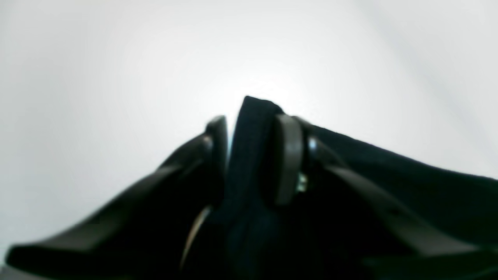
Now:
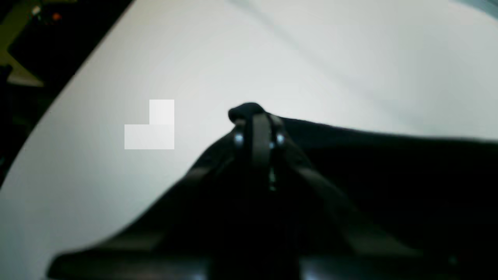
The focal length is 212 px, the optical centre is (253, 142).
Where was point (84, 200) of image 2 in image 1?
out of view
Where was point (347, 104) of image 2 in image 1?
[421, 134]
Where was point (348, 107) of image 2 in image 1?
[422, 140]
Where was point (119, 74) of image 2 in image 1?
[13, 11]
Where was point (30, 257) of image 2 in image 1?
out of view
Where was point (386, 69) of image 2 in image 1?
[481, 78]
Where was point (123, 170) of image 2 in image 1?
[19, 236]
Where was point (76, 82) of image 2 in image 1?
out of view
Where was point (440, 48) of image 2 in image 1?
out of view
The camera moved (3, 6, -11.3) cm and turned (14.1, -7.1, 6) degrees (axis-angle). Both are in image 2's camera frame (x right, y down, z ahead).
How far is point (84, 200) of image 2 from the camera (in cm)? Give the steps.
Same point in image 1: out of view, so can't triangulate
Depth by eye ≈ 20.6 cm
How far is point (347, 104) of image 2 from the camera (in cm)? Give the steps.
Same point in image 1: (421, 134)
Lens distortion: small
With the camera's turn undone = (421, 134) rotated by (-14.1, 7.1, -6) degrees = (472, 167)
Shift in x = 472 - 347 = 125 px
Pixels from centre = 472 - 253 = 219 px
Depth = (focal length × move right - pixels from centre × move ahead) / shift = (212 × 3 - 219 × (-11.3)) / 125 = (636 - (-2474.7)) / 125 = 3110.7 / 125 = 24.9 cm
